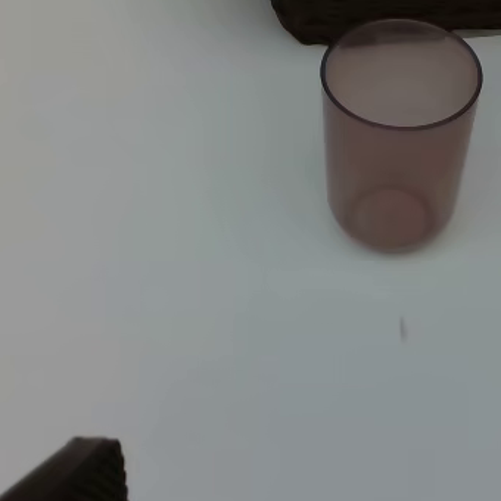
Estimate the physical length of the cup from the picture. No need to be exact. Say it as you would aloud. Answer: eleven centimetres
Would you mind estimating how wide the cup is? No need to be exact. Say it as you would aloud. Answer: six centimetres
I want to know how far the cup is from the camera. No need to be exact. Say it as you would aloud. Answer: forty centimetres
